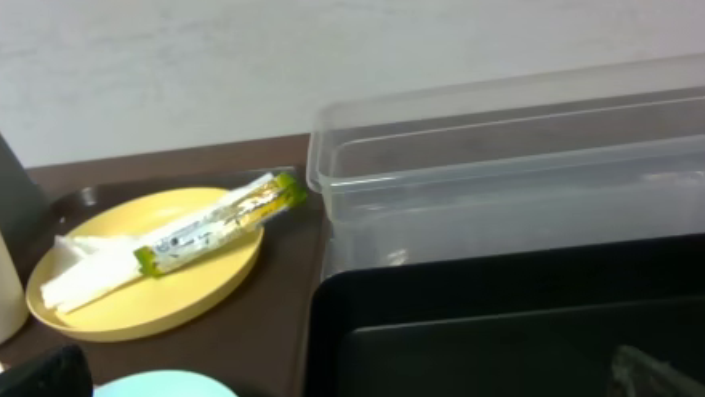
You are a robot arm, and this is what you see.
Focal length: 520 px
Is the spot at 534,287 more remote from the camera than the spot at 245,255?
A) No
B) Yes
A) No

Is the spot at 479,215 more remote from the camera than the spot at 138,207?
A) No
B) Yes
A) No

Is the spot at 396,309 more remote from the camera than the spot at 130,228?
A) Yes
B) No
B) No

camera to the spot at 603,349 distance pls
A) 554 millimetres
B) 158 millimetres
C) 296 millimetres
C) 296 millimetres

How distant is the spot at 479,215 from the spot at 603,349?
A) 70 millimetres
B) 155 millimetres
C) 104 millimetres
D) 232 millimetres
C) 104 millimetres

